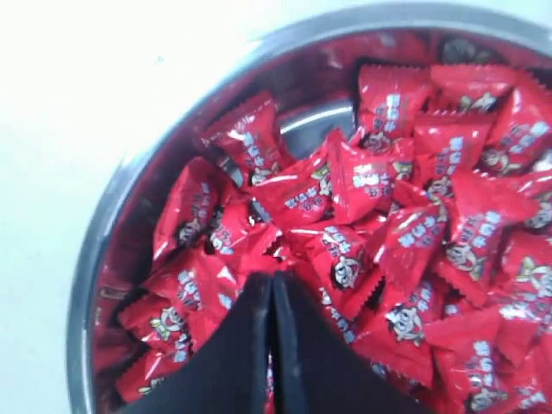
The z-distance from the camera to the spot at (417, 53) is 15 centimetres.
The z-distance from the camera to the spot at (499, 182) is 15 centimetres.
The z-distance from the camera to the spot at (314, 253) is 16 centimetres.
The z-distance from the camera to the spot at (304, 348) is 8 centimetres.
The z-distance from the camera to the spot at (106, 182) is 19 centimetres.
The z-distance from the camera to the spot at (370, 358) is 15 centimetres.
